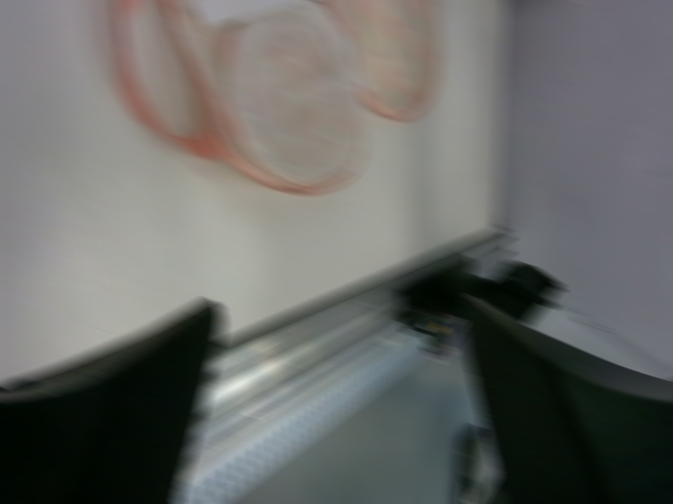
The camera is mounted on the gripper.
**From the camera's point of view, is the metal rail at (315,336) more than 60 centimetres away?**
No

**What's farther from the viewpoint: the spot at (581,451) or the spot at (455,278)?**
The spot at (455,278)

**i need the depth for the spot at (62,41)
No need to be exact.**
Approximately 23 centimetres

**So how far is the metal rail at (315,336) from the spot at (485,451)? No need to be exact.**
Approximately 65 centimetres

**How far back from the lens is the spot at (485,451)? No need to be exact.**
Approximately 87 centimetres

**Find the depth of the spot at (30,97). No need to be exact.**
Approximately 22 centimetres

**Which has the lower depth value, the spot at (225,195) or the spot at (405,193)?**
The spot at (225,195)

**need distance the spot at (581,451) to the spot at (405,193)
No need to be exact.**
Approximately 46 centimetres

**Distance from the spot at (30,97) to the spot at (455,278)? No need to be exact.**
Approximately 50 centimetres

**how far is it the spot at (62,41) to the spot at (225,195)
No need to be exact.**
Approximately 13 centimetres

